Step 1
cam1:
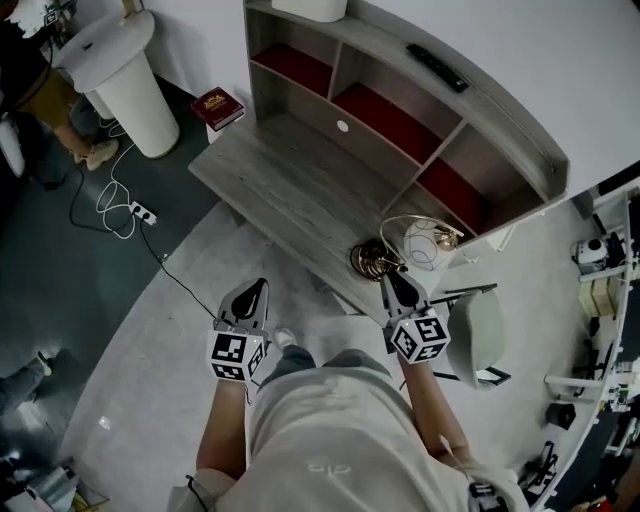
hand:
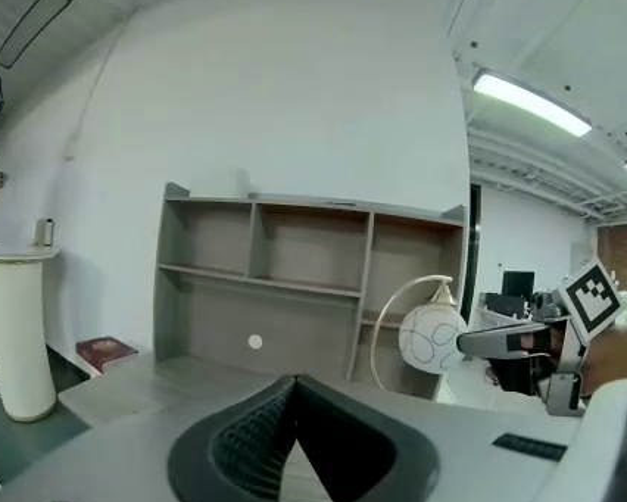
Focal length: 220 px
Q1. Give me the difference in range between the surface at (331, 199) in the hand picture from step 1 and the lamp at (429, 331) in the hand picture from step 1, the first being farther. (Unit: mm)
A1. 353 millimetres.

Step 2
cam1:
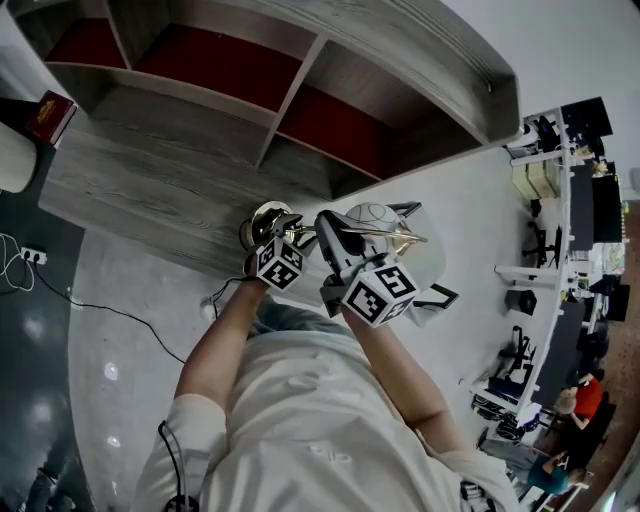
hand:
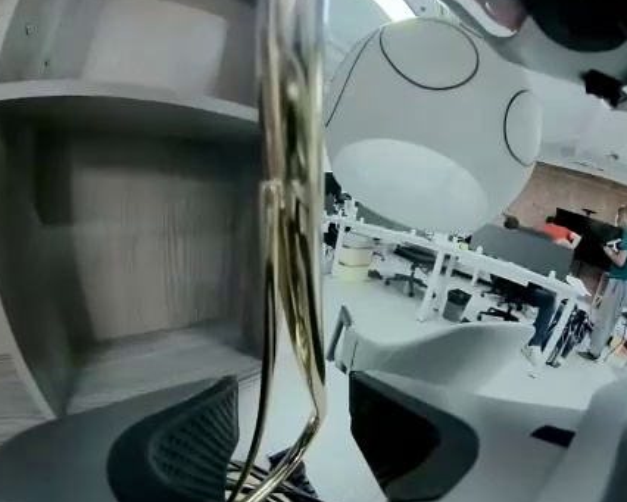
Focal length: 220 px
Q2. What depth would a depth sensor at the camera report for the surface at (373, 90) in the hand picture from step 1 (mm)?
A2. Maybe 730 millimetres.

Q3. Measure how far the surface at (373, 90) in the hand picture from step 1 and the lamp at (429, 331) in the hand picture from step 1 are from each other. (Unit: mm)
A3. Roughly 821 millimetres in a straight line.

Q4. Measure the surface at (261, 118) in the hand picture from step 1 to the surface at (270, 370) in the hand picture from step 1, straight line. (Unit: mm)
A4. My estimate is 911 millimetres.

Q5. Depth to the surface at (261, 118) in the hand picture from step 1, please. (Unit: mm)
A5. Depth: 750 millimetres.

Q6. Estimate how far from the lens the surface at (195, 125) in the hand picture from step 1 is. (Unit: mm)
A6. 770 millimetres or so.

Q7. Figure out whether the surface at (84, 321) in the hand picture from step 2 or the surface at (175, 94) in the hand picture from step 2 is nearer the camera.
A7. The surface at (175, 94) in the hand picture from step 2 is closer.

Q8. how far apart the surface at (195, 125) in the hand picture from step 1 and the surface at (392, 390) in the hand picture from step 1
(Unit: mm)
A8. That's roughly 1238 millimetres.

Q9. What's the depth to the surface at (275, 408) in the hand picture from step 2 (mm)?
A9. About 206 millimetres from the camera.

